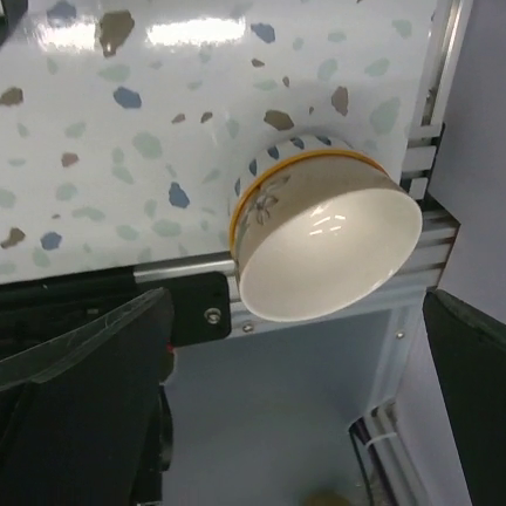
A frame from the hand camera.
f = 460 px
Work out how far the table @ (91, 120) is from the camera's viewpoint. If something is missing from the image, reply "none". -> Close to 265 mm.
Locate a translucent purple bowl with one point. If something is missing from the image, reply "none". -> none
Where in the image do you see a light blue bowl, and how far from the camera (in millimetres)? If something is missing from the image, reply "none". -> none
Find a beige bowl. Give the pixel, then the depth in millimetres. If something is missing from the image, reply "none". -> (320, 231), 310 mm
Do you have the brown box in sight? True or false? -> false
